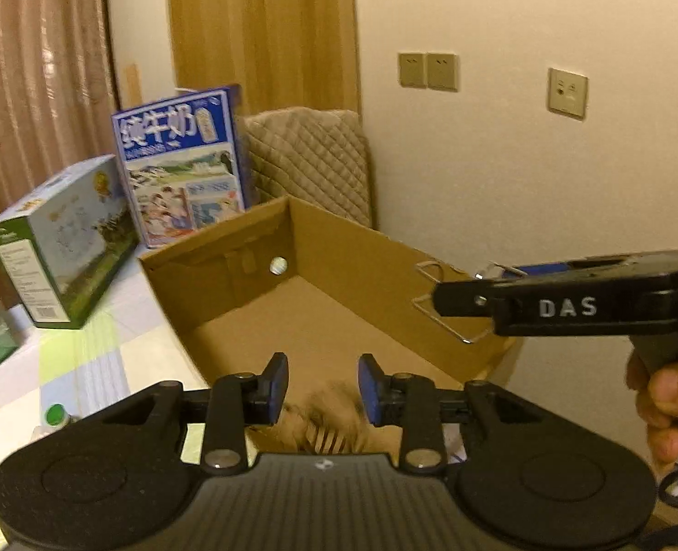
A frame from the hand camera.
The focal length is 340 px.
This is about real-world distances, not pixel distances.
So how far is point 333,416 from point 446,76?
Answer:
740 millimetres
depth of point 434,101
Answer:
728 millimetres
Depth to point 446,76, please.
Answer:
671 millimetres
Looking at this photo, what's the depth of point 251,288?
Answer:
462 millimetres
Depth reading at point 491,404?
Answer:
83 millimetres
